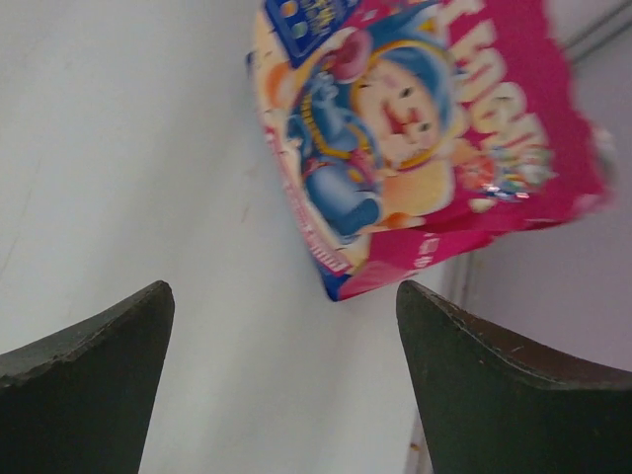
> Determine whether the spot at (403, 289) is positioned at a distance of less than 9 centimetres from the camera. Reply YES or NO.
NO
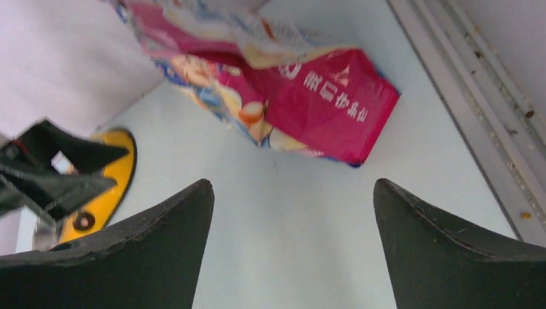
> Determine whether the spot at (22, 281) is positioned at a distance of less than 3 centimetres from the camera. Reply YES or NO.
NO
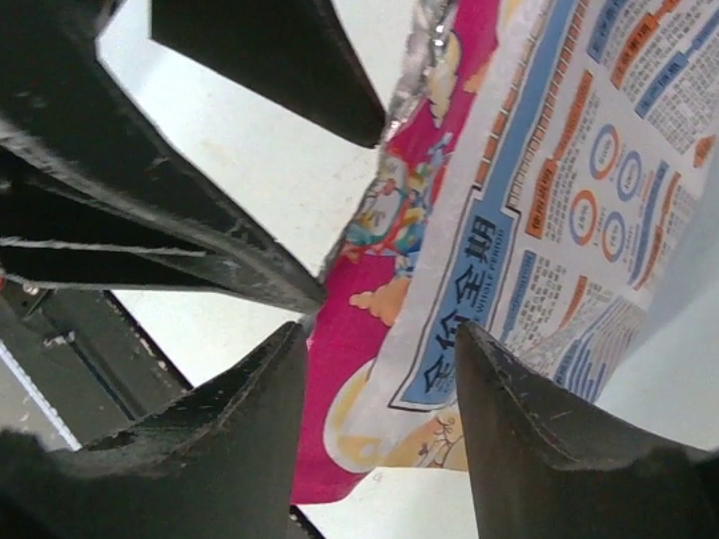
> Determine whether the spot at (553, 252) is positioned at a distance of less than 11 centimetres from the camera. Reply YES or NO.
NO
